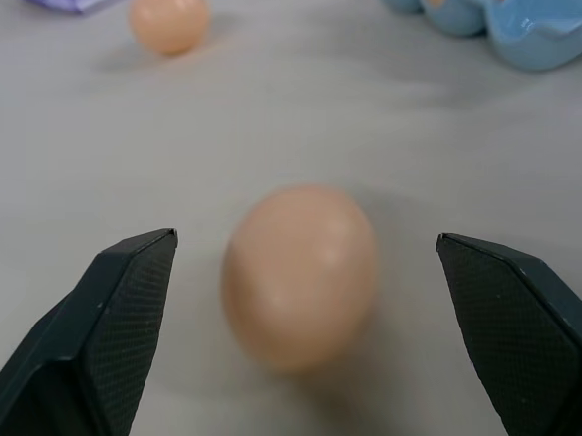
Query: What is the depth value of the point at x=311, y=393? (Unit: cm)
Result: 9.6 centimeters.
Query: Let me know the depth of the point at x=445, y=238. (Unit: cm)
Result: 9.7 centimeters.
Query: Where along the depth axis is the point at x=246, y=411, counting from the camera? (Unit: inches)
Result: 3.6 inches.
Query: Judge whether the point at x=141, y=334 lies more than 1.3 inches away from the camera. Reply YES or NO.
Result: YES.
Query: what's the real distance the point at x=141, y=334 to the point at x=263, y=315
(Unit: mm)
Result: 30 millimeters.
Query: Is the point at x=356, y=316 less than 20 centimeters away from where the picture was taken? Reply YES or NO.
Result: YES.
